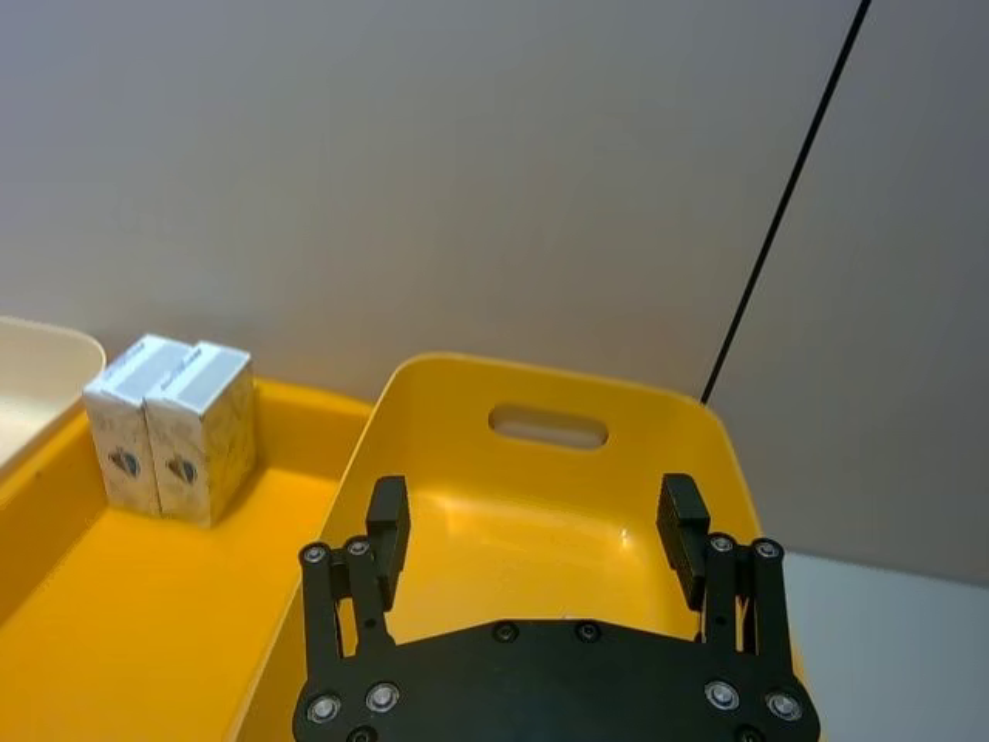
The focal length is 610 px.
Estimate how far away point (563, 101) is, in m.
0.29
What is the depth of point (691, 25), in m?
0.27
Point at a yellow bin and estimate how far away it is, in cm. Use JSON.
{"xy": [533, 529], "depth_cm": 42.9}
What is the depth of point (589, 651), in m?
0.11
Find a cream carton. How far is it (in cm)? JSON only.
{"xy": [201, 410], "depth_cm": 33.3}
